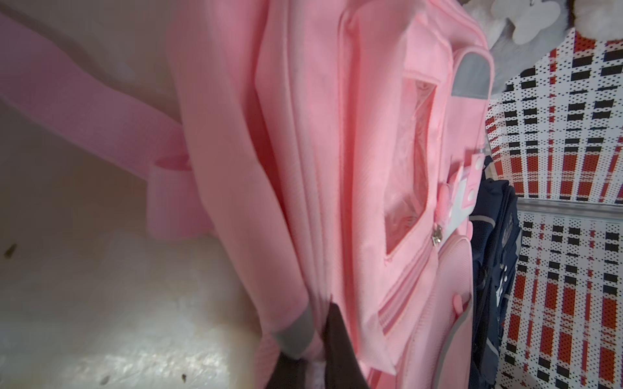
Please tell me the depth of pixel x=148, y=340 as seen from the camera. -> About 10.4 centimeters from the camera.
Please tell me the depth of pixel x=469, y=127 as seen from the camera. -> About 20.4 centimeters from the camera.
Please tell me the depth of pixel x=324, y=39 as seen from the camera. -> About 7.3 centimeters from the camera.
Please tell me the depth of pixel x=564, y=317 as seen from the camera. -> About 60.9 centimeters from the camera.
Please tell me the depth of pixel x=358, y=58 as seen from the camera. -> About 8.2 centimeters from the camera.
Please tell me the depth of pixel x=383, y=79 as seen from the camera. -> About 8.2 centimeters from the camera.
